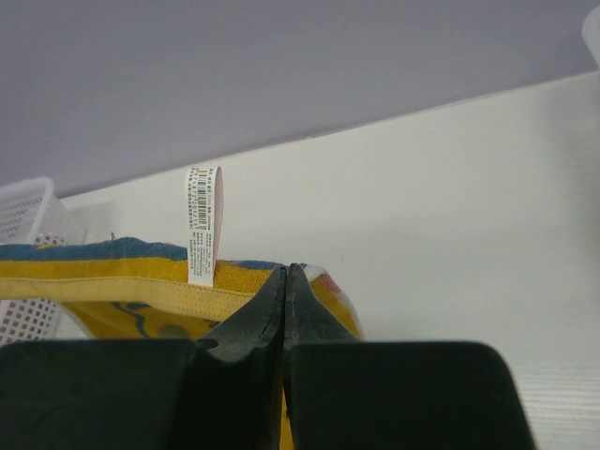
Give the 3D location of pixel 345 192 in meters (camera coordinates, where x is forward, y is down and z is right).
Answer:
(0.471, -0.044, 0.055)

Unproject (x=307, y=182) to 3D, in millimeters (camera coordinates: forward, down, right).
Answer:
(501, -61, 7)

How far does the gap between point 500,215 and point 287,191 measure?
259mm

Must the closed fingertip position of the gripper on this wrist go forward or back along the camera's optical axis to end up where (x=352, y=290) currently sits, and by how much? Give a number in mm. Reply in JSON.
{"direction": "forward", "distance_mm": 258}

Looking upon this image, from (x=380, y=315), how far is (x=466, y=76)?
30.1 centimetres

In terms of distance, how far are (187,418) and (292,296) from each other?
2.95 inches

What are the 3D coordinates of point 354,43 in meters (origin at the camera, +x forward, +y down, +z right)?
(0.407, -0.204, 0.059)

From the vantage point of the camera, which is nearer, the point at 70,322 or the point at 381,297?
the point at 381,297

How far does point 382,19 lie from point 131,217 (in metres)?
0.465

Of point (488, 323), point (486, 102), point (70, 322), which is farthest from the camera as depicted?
point (70, 322)

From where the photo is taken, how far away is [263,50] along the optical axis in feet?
1.375

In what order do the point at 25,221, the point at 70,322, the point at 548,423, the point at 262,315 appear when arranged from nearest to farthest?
the point at 262,315 → the point at 548,423 → the point at 70,322 → the point at 25,221

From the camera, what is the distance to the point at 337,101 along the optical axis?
0.482 metres

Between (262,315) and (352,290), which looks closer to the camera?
(262,315)

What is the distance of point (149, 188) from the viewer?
24.29 inches

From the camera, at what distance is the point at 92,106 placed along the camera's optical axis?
19.75 inches

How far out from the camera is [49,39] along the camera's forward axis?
415 millimetres

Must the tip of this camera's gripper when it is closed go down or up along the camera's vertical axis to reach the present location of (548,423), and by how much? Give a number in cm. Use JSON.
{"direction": "down", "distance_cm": 13.8}

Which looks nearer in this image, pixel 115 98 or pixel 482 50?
pixel 482 50

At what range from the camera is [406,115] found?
493mm

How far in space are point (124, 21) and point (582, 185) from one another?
507 mm

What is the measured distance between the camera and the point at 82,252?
0.683 ft

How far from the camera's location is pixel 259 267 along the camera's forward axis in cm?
15.8

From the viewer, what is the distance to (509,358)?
0.324m

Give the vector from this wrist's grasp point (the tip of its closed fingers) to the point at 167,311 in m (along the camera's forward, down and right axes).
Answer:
(0.025, 0.020, -0.058)

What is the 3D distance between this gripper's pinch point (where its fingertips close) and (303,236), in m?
0.314

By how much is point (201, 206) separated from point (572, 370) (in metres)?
0.331
